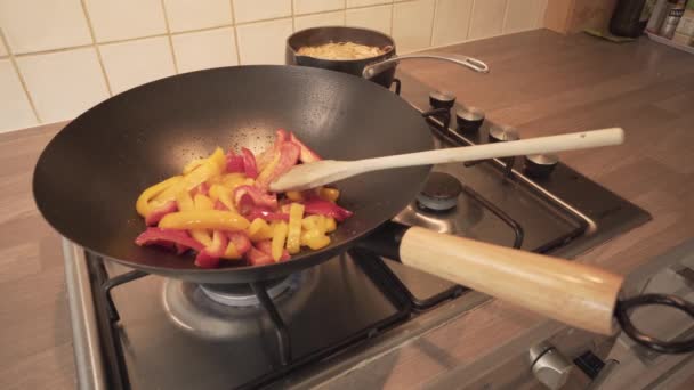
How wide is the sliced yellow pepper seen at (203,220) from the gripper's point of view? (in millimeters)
14 mm
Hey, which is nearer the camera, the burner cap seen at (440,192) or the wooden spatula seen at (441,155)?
The wooden spatula
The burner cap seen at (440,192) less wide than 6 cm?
Yes
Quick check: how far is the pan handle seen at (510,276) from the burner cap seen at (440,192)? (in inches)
9.2 in
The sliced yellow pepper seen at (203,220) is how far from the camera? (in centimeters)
47.0 cm
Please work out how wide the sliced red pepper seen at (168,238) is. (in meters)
0.013 m
